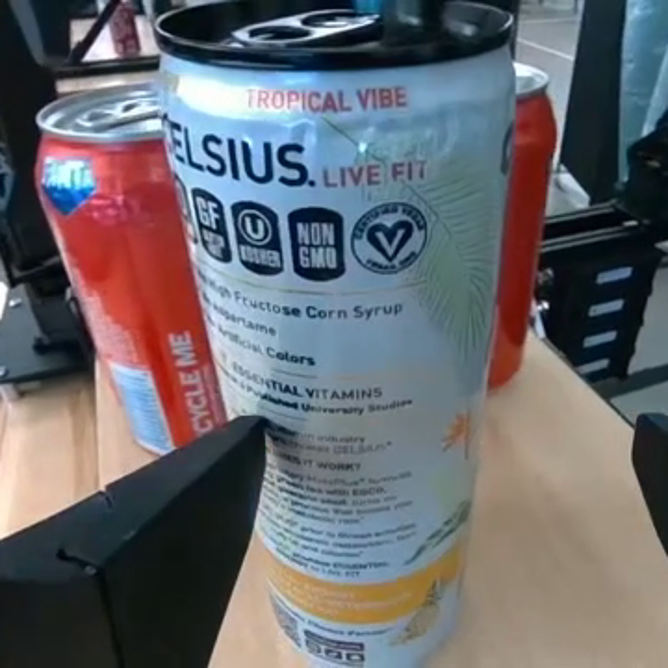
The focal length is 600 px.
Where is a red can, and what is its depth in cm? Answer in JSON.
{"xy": [535, 136], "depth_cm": 19.6}
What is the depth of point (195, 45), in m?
0.081
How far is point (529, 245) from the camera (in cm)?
22.1
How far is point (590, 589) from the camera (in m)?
0.183
